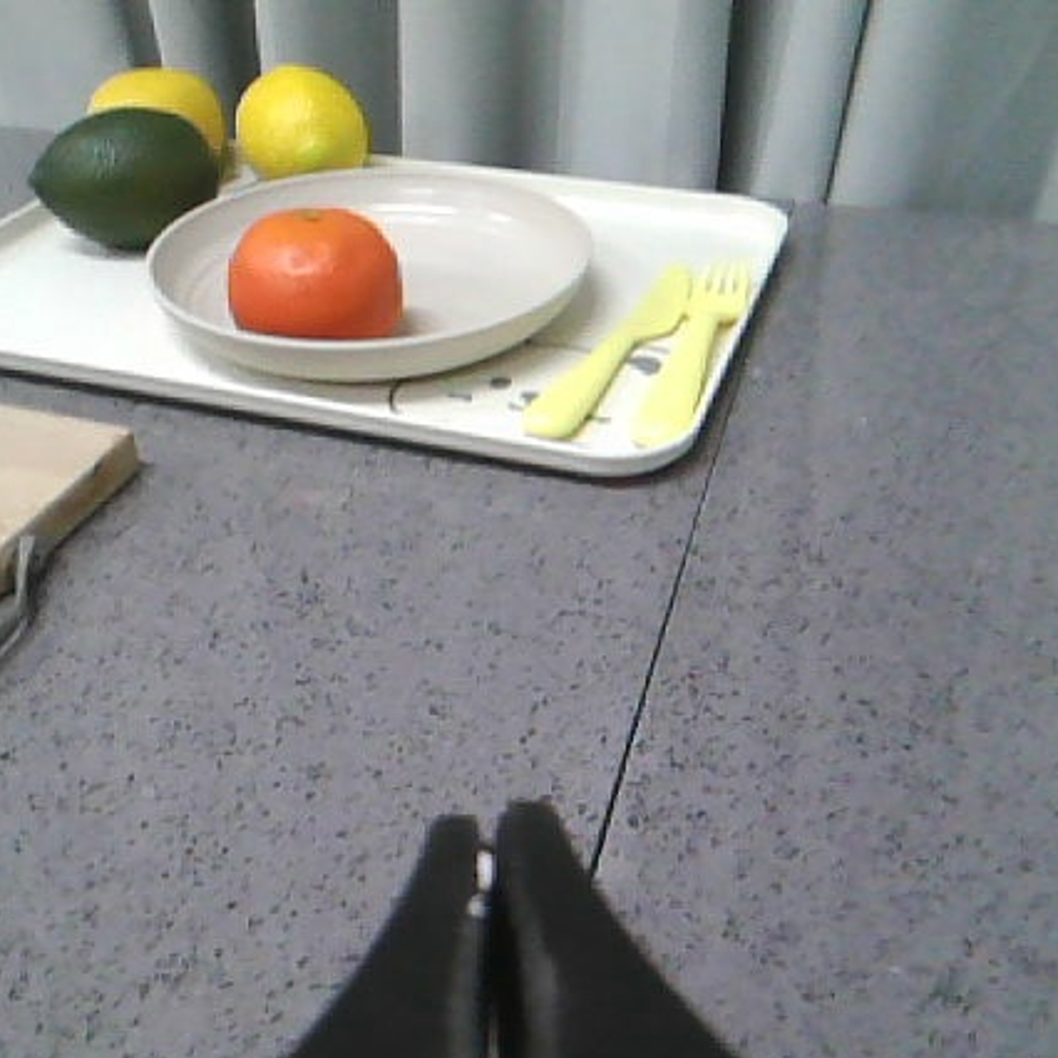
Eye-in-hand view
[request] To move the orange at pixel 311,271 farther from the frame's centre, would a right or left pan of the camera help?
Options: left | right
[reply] right
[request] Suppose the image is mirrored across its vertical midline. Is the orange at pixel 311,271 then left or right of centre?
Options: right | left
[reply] right
